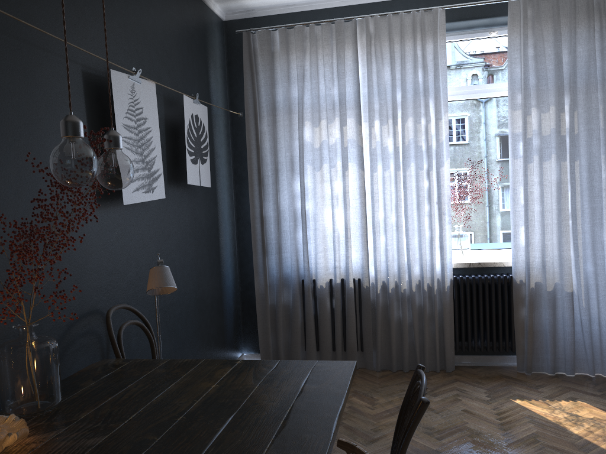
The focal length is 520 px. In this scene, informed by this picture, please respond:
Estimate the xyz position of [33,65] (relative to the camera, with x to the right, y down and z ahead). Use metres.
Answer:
(-1.10, -0.69, 2.14)

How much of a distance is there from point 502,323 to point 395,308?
2.82 feet

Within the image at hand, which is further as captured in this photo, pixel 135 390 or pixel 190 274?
pixel 190 274

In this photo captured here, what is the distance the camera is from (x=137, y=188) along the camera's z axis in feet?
8.99

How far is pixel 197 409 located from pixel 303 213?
2.69m

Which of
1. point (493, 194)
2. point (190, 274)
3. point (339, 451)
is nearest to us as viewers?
point (339, 451)

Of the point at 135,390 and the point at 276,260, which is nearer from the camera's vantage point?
the point at 135,390

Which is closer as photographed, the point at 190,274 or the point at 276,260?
the point at 190,274

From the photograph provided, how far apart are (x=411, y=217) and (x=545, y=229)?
3.19 feet

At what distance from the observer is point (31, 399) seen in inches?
64.7

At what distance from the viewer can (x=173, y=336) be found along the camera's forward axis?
10.8 feet

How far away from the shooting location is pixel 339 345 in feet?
13.9

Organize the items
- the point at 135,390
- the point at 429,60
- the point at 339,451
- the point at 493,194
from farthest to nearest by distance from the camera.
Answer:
the point at 493,194 > the point at 429,60 > the point at 339,451 > the point at 135,390

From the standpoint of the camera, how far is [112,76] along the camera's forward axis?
2.54 meters

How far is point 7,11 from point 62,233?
0.95 metres

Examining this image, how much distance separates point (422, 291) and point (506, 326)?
688mm

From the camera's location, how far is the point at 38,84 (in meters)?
2.16

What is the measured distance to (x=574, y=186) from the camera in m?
3.79

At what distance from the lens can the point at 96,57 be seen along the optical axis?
2.58 m

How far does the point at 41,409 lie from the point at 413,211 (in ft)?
9.96

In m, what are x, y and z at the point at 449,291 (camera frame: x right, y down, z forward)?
(1.13, 0.43, 4.05)

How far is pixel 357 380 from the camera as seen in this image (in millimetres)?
3989

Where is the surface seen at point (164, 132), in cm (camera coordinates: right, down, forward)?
(-87, -64, 328)
